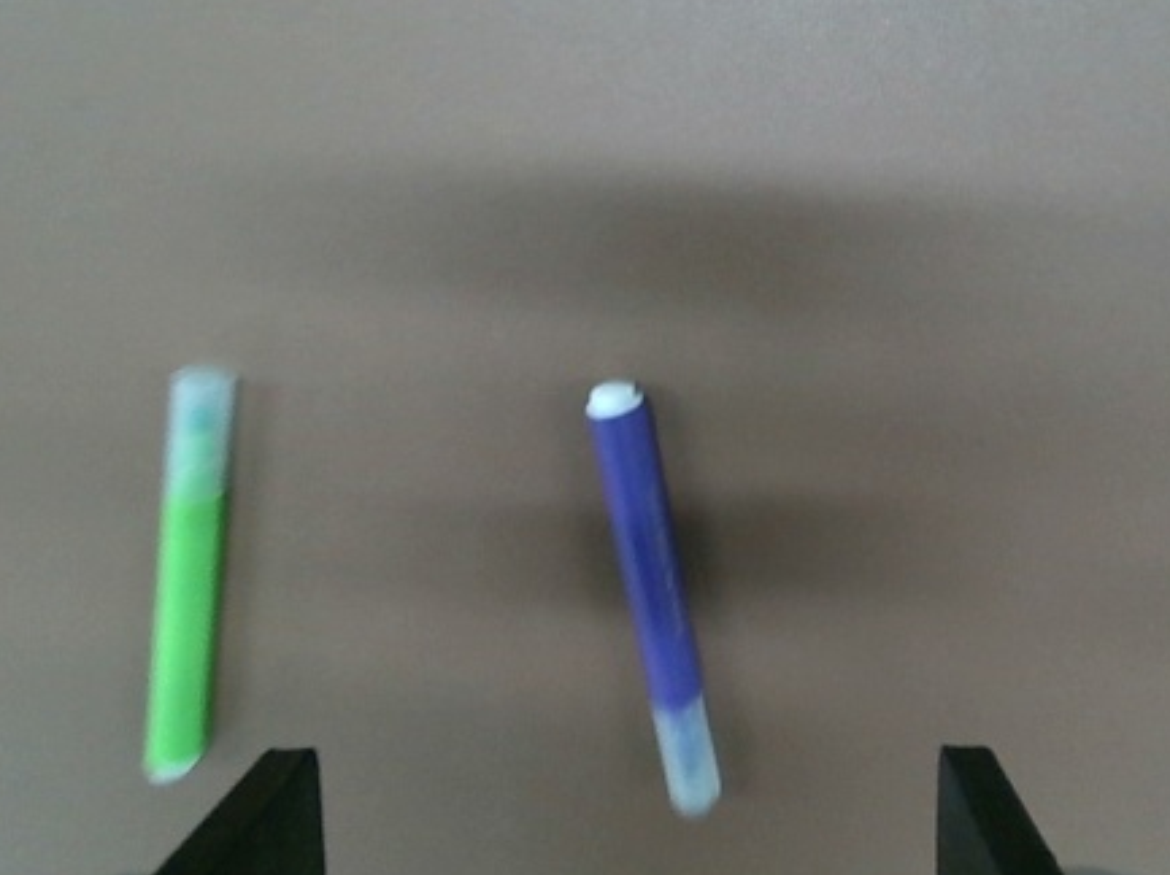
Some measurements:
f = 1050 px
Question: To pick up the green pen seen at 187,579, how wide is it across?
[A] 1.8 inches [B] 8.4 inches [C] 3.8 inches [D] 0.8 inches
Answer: [D]

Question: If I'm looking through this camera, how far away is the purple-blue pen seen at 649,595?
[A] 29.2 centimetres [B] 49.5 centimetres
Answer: [A]

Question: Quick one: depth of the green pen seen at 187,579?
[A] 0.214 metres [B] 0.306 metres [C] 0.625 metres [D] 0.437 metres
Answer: [B]

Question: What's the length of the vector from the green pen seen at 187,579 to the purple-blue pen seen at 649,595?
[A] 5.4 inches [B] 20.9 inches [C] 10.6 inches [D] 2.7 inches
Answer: [A]

